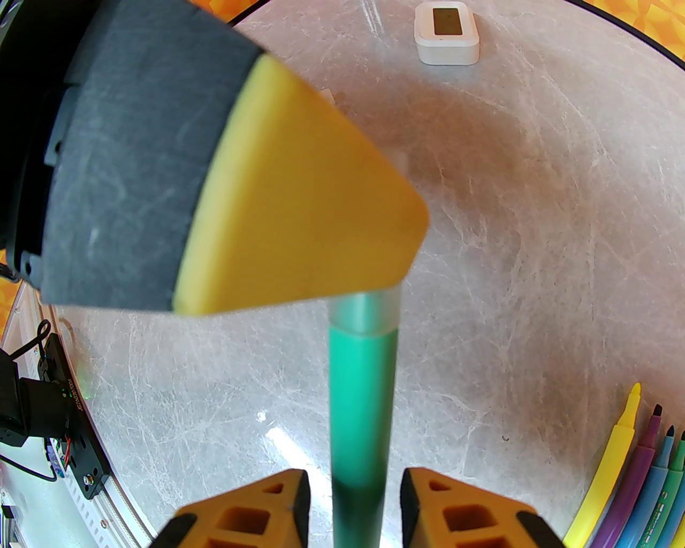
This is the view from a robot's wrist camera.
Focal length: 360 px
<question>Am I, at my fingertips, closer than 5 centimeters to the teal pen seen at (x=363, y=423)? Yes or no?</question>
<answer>Yes.</answer>
